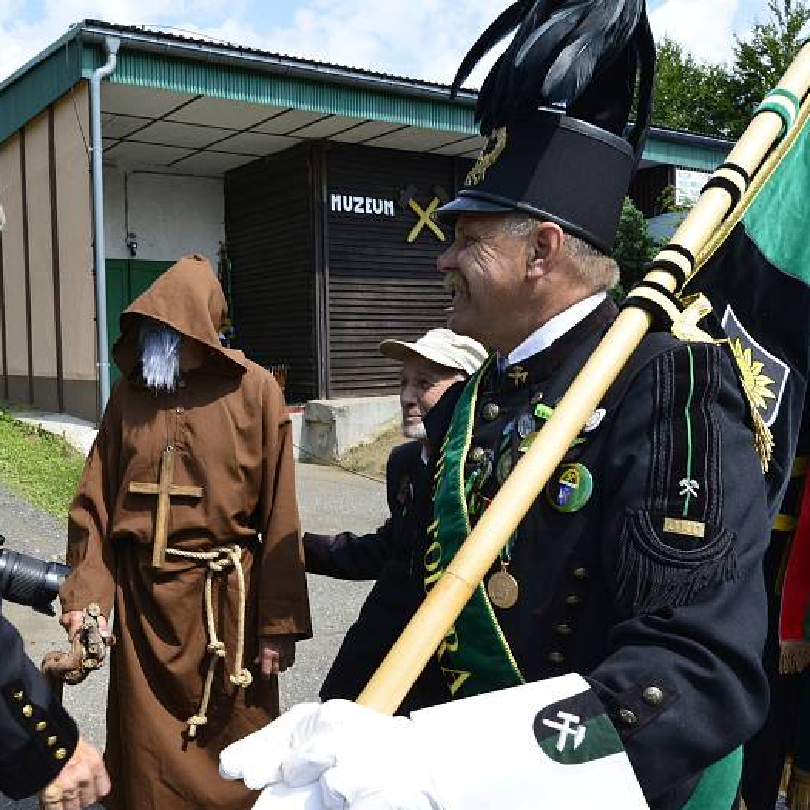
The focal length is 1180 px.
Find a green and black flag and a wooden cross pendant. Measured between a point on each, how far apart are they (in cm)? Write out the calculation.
Green and black flag: at (789, 391), depth ~ 174.9 cm
Wooden cross pendant: at (162, 503), depth ~ 263.0 cm
Difference across the image ~ 104.9 cm
Depth difference = 263.0 - 174.9 = 88.1 cm
Straight-line distance = sqrt(difference across the image**2 + depth difference**2) = sqrt(104.9**2 + 88.1**2) = 137.0 cm
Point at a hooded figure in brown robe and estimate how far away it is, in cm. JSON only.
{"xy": [201, 565], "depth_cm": 267.0}
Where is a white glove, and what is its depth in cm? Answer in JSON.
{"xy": [343, 762], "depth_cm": 132.7}
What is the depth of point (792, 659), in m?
1.90
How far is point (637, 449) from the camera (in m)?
1.50
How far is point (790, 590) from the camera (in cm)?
187.3
